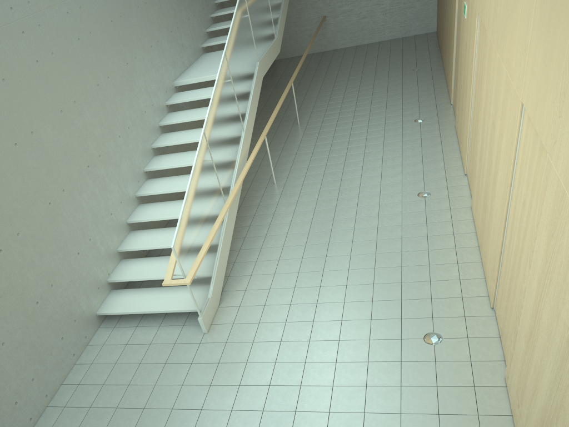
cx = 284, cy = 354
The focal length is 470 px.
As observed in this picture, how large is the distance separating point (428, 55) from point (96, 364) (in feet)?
37.0

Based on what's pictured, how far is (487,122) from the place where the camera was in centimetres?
503

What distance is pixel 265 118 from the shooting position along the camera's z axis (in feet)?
35.0

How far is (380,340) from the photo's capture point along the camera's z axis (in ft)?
16.2

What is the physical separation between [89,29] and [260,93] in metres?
6.94

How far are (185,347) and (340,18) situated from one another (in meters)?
12.6

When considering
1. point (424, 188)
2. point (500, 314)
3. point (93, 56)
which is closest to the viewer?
point (500, 314)

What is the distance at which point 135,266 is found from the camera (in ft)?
20.8

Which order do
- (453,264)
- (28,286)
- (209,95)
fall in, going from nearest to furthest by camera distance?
(28,286)
(453,264)
(209,95)

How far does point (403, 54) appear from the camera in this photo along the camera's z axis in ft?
39.9

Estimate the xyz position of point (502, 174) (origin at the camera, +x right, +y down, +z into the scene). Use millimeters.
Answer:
(1982, -1644, 4300)

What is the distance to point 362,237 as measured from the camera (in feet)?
21.0

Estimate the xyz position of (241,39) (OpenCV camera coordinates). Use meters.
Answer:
(-0.63, -4.60, 6.89)

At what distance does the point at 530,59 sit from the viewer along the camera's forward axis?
3.25 m

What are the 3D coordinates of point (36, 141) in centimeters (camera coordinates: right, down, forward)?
(-267, -230, 510)

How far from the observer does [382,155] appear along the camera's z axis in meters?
8.11

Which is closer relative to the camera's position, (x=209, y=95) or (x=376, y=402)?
(x=376, y=402)

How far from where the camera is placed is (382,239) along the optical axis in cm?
628

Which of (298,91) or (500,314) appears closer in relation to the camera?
(500,314)

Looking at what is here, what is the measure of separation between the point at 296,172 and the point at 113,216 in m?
3.43

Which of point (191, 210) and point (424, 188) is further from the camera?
point (424, 188)

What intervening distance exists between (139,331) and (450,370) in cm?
368

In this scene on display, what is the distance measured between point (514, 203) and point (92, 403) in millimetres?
4527
